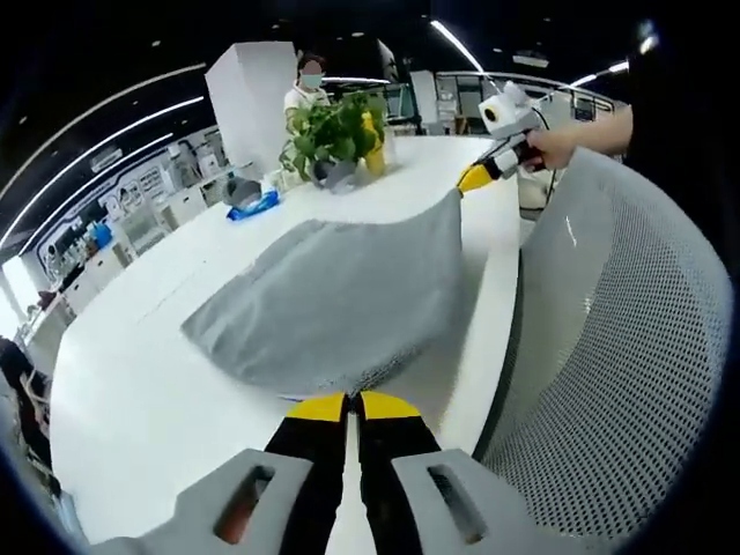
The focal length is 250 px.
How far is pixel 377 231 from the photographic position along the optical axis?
16.23 inches

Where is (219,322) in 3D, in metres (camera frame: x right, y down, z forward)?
(-0.207, 0.059, 0.314)

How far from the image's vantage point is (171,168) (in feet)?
7.809

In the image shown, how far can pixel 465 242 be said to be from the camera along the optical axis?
1.194 ft

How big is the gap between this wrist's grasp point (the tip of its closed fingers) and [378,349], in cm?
11.3

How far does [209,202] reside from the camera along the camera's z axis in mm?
2513

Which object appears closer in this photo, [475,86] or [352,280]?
[352,280]

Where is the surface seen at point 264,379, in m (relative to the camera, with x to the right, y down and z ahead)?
(-0.099, 0.102, 0.226)

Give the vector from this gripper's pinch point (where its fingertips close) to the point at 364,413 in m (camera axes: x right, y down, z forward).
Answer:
(0.004, 0.001, -0.039)

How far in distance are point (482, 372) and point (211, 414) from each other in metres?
0.280

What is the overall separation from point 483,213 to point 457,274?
232mm

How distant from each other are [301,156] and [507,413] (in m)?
0.816

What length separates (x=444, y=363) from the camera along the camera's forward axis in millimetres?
214

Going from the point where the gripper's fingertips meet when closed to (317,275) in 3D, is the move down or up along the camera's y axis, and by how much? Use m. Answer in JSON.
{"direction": "up", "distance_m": 0.058}

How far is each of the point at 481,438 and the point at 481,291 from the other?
0.576 feet

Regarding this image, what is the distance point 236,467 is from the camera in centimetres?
4.4

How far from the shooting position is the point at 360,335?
0.252 meters

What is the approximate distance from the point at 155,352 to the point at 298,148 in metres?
0.691

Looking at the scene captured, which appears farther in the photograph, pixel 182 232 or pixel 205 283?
pixel 182 232

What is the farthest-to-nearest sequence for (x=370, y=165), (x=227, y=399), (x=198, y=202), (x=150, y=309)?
(x=198, y=202), (x=370, y=165), (x=150, y=309), (x=227, y=399)

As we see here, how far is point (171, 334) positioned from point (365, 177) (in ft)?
2.284

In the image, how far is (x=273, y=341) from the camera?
0.265 metres

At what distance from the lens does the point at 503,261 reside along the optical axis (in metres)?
0.311

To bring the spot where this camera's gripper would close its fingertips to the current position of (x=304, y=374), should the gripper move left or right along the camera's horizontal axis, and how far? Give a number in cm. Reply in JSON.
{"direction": "left", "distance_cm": 5.2}

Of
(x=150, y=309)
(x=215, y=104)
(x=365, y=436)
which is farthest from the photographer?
(x=215, y=104)

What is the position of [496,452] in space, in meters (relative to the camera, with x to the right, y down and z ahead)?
(0.107, 0.133, 0.133)

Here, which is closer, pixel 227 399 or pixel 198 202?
pixel 227 399
